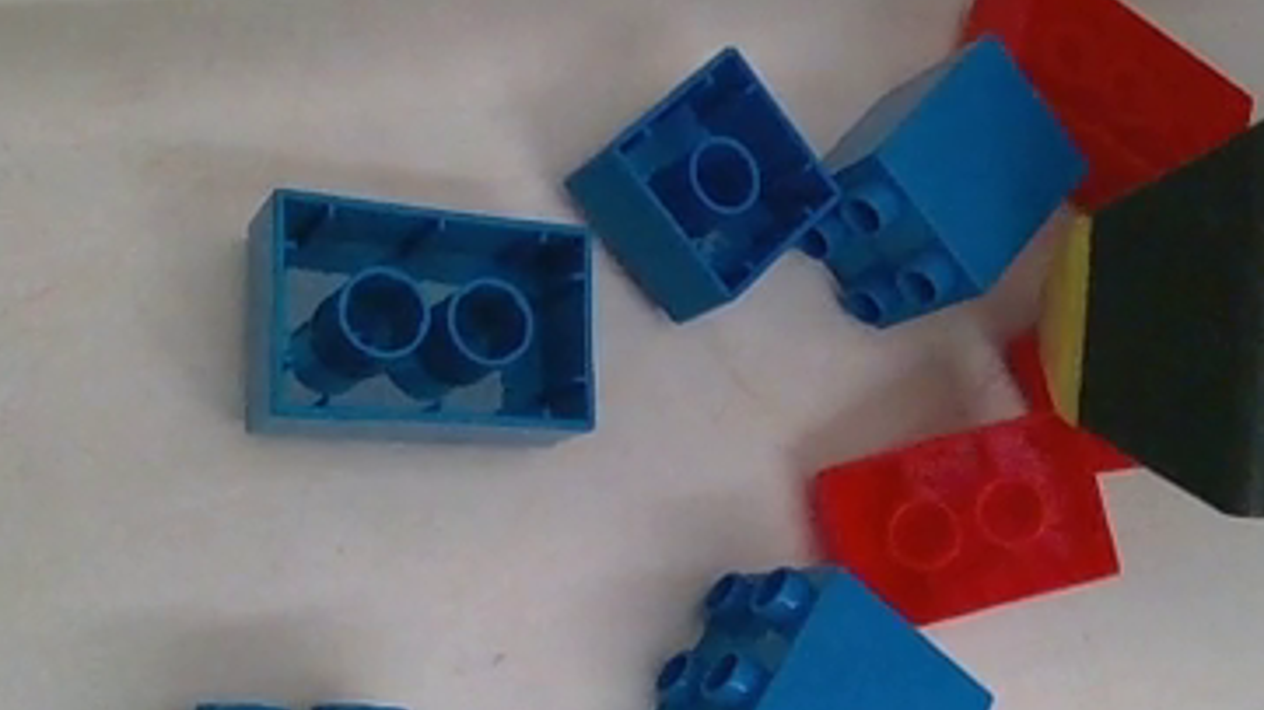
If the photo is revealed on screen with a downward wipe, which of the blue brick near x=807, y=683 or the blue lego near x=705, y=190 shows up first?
the blue lego

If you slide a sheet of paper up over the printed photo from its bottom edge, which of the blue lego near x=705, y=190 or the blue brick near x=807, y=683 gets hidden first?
the blue brick

